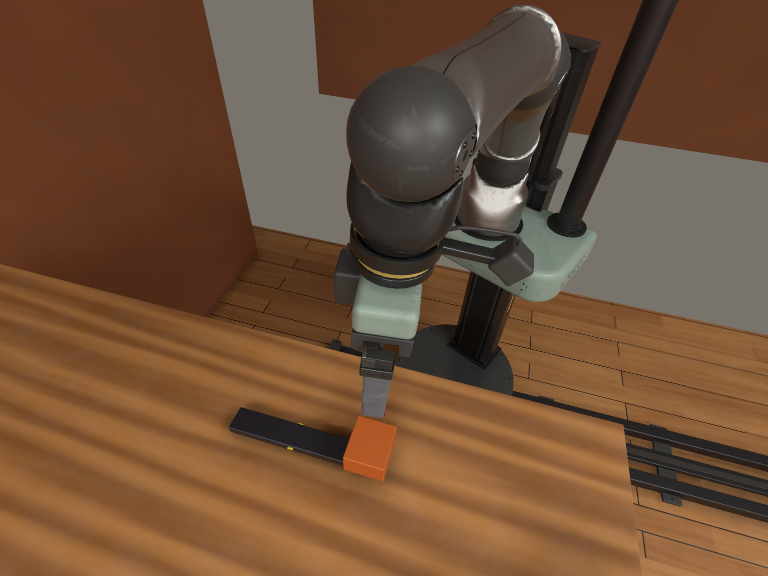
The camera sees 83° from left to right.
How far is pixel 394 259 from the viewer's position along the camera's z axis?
0.958 feet

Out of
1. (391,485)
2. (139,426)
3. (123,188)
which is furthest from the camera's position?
(123,188)

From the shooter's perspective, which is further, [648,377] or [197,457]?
[648,377]

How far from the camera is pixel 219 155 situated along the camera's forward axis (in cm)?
176.5

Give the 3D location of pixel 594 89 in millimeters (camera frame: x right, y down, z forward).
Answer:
(1562, -1473, 3195)

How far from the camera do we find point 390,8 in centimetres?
320.2

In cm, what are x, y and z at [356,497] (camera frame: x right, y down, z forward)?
(-3.6, 27.7, 57.0)

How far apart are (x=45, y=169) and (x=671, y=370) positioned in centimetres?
230.3

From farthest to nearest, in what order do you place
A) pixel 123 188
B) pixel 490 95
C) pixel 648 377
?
pixel 648 377 → pixel 123 188 → pixel 490 95

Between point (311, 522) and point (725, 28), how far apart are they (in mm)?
3735

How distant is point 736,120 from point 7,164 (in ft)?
13.409

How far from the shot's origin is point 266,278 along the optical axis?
213.7 centimetres

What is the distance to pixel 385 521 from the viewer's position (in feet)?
1.807

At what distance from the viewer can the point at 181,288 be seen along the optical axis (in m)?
1.716

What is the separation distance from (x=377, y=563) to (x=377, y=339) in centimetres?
35.3

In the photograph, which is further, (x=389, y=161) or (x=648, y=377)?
(x=648, y=377)

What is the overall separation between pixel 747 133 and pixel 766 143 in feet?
0.532

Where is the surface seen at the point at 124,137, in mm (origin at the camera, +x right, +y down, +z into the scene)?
(-777, -451, 1290)

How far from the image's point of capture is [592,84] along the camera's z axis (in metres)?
3.177

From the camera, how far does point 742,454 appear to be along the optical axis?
1.540 metres

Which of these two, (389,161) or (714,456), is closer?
(389,161)

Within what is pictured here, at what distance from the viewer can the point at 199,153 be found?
64.58 inches

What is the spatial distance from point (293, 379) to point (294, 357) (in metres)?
0.043
